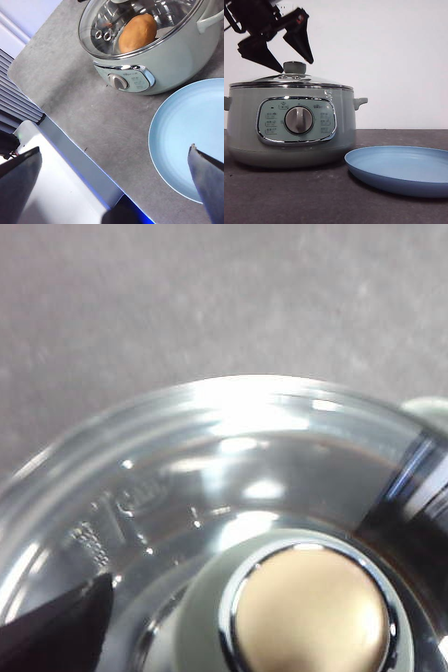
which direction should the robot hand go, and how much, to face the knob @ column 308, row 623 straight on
Right 0.7 cm, down 0.5 cm
